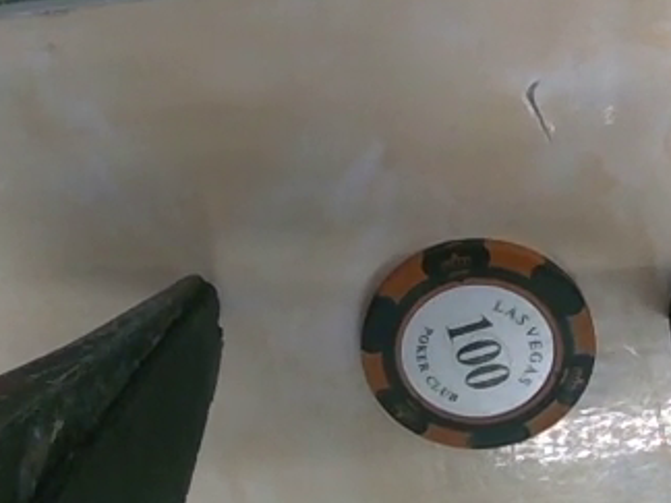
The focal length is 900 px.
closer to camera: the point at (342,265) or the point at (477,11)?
The point at (477,11), I think.

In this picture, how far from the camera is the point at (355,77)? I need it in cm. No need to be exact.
14 centimetres from the camera.

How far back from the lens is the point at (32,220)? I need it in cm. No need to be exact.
The depth is 16 centimetres.

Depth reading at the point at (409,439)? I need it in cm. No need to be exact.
Maybe 17 centimetres.

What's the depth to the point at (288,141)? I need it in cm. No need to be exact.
Depth: 15 centimetres.

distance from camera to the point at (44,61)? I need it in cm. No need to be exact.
15 centimetres.

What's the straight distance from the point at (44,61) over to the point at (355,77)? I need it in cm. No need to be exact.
approx 5 centimetres

